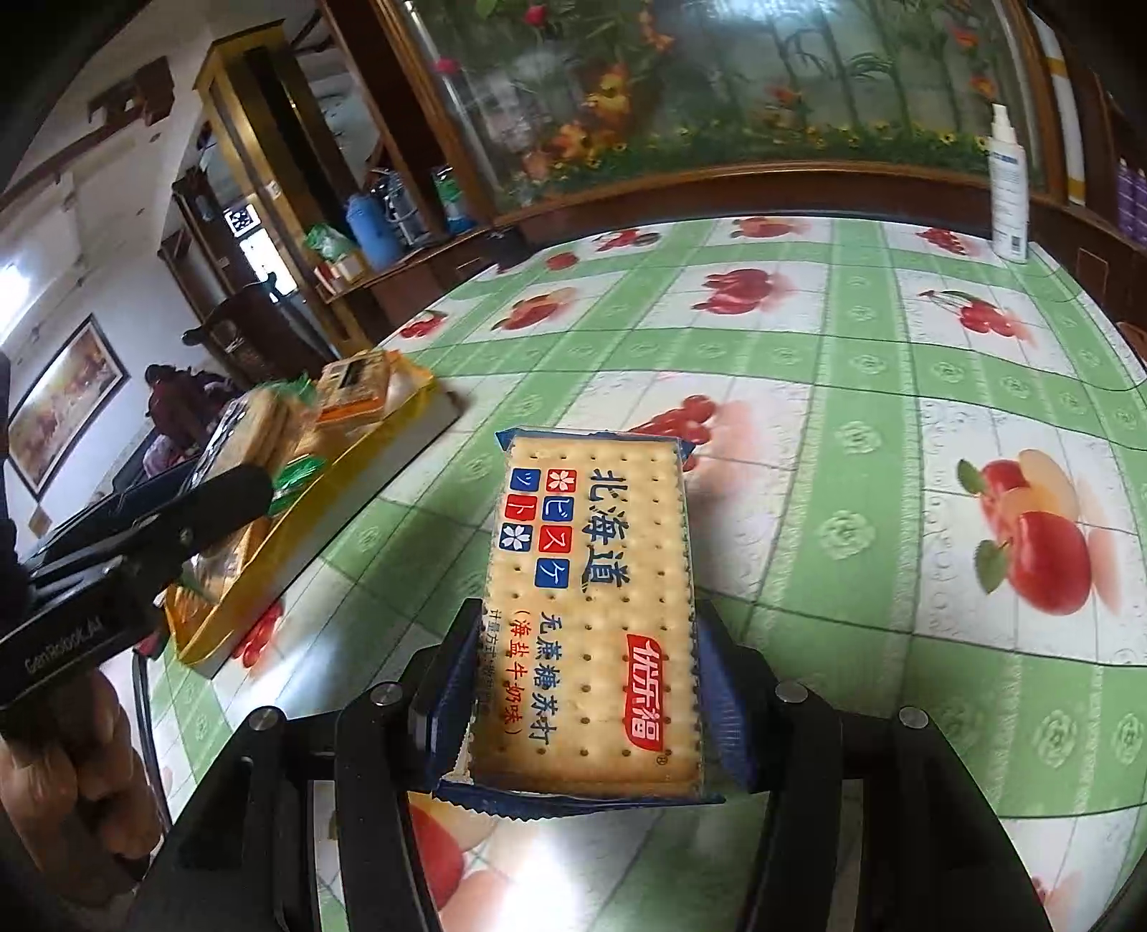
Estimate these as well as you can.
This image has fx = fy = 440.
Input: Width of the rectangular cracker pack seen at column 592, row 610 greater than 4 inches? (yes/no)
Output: no
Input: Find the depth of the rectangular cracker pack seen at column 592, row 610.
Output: about 110 millimeters
